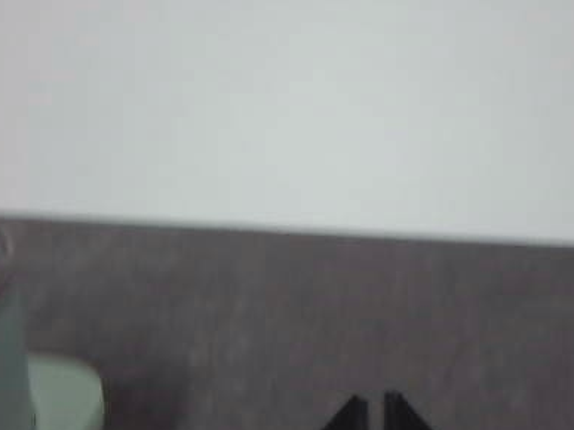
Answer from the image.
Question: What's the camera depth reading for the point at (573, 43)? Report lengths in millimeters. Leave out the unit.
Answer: 654

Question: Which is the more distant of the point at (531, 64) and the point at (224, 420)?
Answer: point at (531, 64)

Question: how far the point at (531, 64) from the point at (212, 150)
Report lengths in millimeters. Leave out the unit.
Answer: 346

